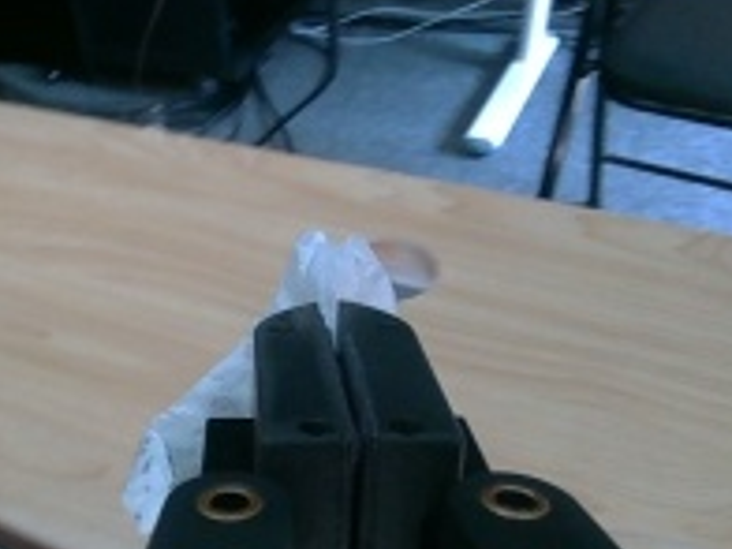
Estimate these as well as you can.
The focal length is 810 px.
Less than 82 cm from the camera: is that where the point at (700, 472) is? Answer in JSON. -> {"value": true}
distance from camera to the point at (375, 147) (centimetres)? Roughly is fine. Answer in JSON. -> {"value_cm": 169}
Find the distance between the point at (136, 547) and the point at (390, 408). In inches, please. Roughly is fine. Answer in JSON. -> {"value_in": 10}
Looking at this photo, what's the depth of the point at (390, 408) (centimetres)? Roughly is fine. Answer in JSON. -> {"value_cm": 8}
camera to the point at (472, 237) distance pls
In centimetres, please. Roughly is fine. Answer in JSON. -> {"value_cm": 44}
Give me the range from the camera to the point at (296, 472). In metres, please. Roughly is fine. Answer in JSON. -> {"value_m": 0.08}
